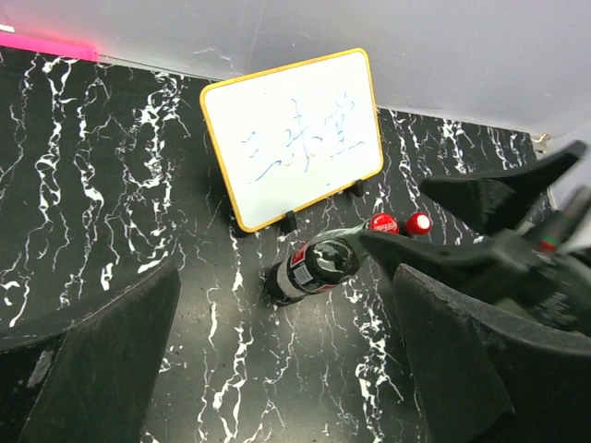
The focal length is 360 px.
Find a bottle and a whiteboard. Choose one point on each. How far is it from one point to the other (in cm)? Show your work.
Bottle: pixel (327, 260), depth ≈ 37.3 cm
Whiteboard: pixel (294, 129), depth ≈ 53.9 cm
Gap in the image plane ≈ 18.1 cm
Depth gap = 53.9 - 37.3 = 16.6 cm
Straight-line distance = √(gap in the image plane² + depth gap²) = √(18.1² + 16.6²) = 24.6 cm
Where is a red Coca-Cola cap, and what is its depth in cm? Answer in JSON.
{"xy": [382, 221], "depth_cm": 30.2}
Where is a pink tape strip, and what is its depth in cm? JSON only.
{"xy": [25, 41], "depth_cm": 54.9}
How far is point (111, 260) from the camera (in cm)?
48.8
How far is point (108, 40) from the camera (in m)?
0.57
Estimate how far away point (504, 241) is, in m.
0.19
